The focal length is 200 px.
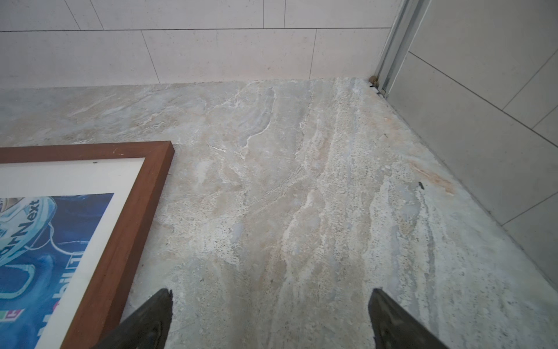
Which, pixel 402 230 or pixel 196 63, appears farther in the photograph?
pixel 196 63

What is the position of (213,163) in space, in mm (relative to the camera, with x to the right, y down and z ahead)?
(-69, -27, 237)

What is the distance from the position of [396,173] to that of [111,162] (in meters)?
0.331

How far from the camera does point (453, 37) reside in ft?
0.918

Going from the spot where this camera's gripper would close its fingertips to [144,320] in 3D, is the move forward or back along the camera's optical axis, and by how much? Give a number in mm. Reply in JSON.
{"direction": "back", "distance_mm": 19}

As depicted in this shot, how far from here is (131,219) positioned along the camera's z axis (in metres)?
0.172

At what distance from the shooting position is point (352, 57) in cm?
38.8

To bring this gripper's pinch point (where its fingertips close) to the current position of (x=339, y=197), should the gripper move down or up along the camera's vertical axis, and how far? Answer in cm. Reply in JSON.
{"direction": "up", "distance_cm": 4.0}

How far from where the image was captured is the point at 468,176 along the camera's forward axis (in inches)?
10.83

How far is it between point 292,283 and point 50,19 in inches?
20.68

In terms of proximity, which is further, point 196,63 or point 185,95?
point 196,63

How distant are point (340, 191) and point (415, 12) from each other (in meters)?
0.345

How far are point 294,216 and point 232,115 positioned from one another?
0.630 feet

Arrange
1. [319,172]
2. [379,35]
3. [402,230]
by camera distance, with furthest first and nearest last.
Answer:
[379,35], [319,172], [402,230]

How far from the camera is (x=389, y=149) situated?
258 millimetres

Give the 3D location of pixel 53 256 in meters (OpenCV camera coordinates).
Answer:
(-0.179, 0.053, 0.161)

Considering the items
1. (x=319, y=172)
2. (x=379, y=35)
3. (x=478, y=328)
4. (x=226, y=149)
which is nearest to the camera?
(x=478, y=328)

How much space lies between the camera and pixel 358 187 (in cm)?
21.7

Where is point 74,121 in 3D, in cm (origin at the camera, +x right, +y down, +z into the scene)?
(-29.3, -9.4, 29.5)

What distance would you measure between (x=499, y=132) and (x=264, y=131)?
11.32 inches

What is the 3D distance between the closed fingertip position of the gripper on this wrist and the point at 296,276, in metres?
0.070

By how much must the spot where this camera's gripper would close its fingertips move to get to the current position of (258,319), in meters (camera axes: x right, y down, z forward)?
(-0.006, 0.038, 0.046)

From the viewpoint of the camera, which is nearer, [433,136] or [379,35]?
[433,136]

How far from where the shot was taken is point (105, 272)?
0.145m

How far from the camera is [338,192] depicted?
8.34 inches

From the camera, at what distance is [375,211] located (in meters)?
0.197

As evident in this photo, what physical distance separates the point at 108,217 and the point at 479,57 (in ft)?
1.510
